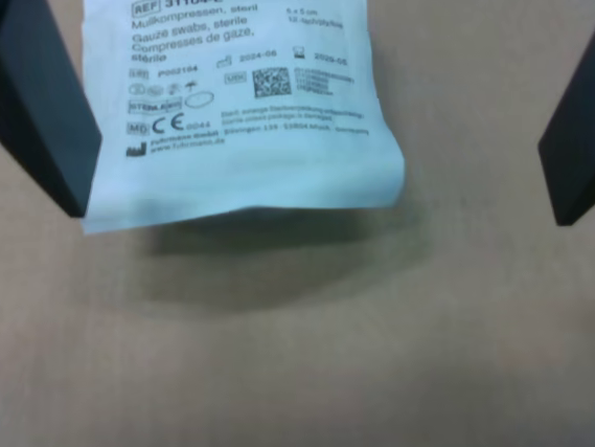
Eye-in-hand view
Find the depth of the spot at pixel (267, 215). Report lengths in cm. Roughly is fine. Just the number.
16

I want to know how far the spot at pixel (477, 25) is from the camera. Report lengths in cm. Roughly is fine. Just the number.
19

So how far away from us is the spot at pixel (157, 51) in this picture? Report lengths in cm. Roughly is fine. Just the number.
15

What depth would a depth sensor at the camera report for the spot at pixel (273, 319)? Report lengths in cm. Roughly is fine. Just the number.
15

If you measured from the camera, would the spot at pixel (421, 42) or the spot at pixel (490, 256) be closer?
spot at pixel (490, 256)

Depth to the spot at pixel (27, 35), please. Report lengths in cm. Roughly is fine. Just the number.
9

what's the real distance the spot at pixel (490, 256) to the spot at pixel (477, 25)
Report lengths in cm. Roughly is fine. Just the number.
8

